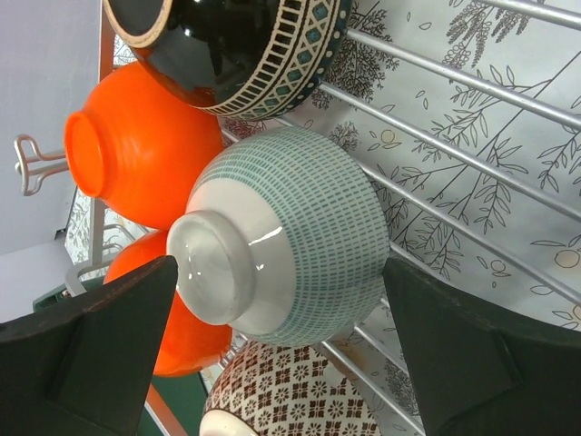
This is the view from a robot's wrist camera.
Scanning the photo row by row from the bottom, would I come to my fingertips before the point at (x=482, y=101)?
Yes.
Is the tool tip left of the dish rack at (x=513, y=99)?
yes
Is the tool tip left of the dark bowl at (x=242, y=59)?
no
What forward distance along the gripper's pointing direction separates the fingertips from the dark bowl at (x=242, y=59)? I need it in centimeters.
Around 4.7 centimeters to go.
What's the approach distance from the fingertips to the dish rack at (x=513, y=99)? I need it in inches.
0.8 inches from the fingertips.
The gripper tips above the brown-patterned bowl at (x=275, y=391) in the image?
Yes.
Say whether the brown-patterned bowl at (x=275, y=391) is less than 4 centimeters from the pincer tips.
no
